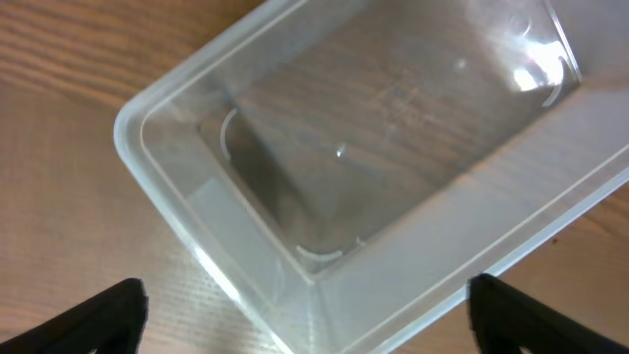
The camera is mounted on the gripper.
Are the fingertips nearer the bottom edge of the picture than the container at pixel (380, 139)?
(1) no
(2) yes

2

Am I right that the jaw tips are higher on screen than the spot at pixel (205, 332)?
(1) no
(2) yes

2

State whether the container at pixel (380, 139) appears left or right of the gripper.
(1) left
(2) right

2

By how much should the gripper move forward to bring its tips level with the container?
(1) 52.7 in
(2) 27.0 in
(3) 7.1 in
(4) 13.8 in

3

